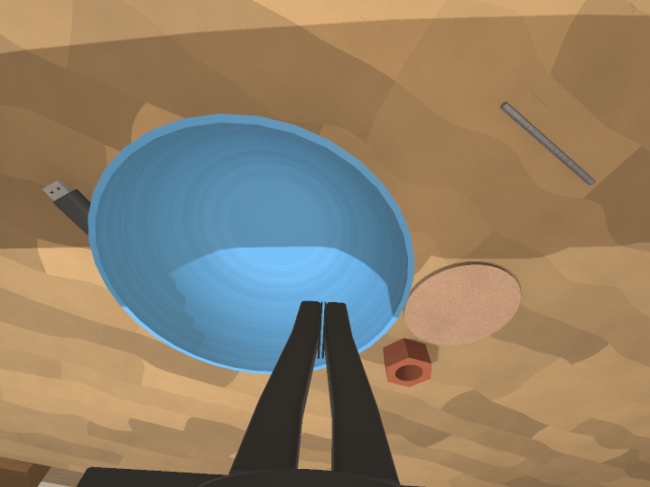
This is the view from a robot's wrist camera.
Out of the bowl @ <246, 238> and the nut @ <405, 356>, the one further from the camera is the nut.
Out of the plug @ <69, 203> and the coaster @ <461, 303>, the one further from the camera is the coaster.
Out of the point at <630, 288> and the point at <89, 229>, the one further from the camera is the point at <630, 288>.
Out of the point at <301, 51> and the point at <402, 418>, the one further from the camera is the point at <402, 418>.
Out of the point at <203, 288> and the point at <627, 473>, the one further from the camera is the point at <627, 473>.
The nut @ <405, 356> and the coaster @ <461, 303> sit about 65 mm from each other.
